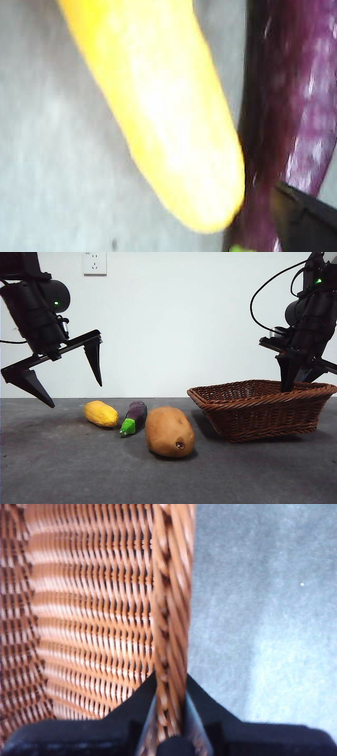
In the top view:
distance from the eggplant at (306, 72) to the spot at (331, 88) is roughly 13 mm
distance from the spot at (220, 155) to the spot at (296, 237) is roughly 58 mm
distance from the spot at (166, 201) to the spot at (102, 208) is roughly 33 mm
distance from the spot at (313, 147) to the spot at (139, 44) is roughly 94 mm
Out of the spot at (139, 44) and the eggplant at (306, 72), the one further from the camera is the eggplant at (306, 72).
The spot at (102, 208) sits 202 mm from the camera.
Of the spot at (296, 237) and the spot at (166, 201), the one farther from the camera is the spot at (166, 201).
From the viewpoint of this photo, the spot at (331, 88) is 202 mm away.
